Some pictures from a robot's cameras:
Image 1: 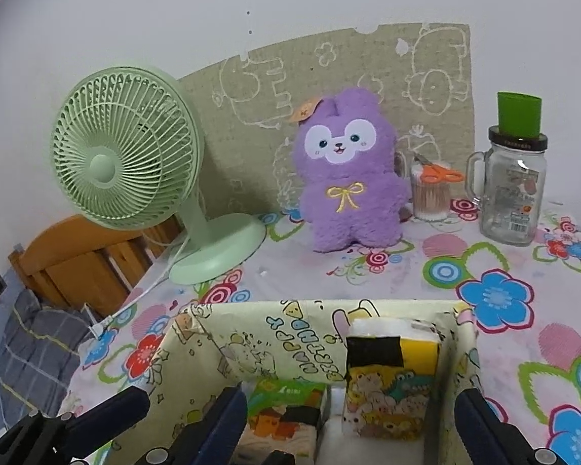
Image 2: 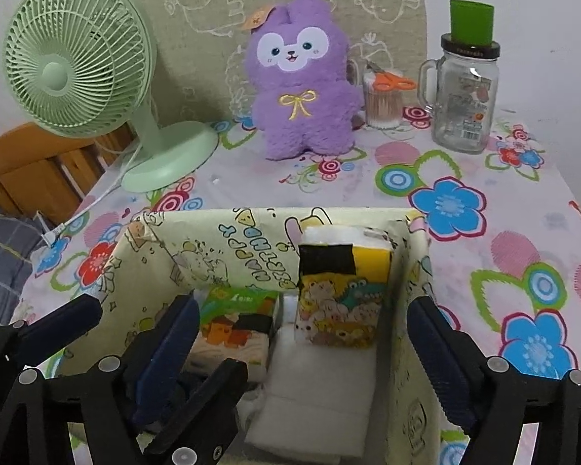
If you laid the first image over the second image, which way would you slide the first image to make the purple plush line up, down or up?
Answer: Up.
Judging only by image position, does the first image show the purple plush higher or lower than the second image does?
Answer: Lower.
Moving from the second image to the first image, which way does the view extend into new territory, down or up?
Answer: Up.
